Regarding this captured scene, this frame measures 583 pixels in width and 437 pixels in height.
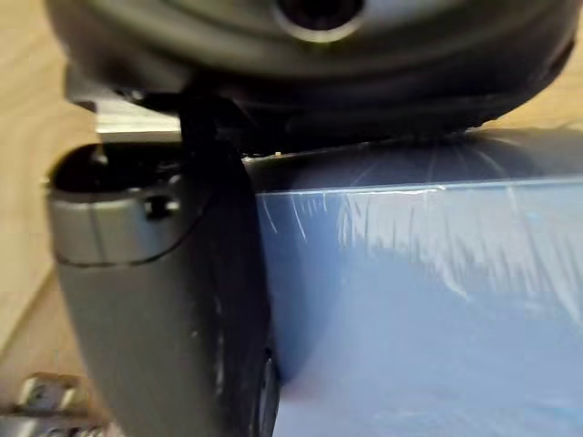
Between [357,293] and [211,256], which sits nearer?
[211,256]

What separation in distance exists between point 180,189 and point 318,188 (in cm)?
4.0

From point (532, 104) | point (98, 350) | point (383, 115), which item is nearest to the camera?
point (98, 350)

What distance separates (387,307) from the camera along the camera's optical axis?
75 mm

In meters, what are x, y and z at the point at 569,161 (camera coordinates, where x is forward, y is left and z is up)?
(0.072, -0.073, 0.017)

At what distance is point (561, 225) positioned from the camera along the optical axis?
0.07m

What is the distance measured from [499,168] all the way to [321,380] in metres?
0.09

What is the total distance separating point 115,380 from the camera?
1.47 inches

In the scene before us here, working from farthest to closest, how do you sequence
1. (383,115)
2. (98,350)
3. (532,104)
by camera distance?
(532,104), (383,115), (98,350)

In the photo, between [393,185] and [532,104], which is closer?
[393,185]

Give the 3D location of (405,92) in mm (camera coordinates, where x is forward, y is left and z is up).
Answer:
(50, -20, 24)

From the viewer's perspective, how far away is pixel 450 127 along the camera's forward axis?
0.248 ft

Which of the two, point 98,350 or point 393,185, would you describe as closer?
point 98,350

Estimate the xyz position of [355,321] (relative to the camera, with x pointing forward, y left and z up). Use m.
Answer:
(0.079, -0.017, -0.029)

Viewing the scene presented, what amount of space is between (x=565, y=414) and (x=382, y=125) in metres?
0.11

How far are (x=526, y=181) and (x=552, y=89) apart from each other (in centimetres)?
15.8

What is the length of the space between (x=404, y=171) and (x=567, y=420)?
9.8 cm

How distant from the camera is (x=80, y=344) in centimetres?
3.6

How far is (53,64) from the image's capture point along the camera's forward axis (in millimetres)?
178

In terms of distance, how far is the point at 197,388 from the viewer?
40 mm

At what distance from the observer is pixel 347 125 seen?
0.206 ft

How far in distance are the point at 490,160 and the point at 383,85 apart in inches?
1.89

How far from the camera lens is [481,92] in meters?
0.06
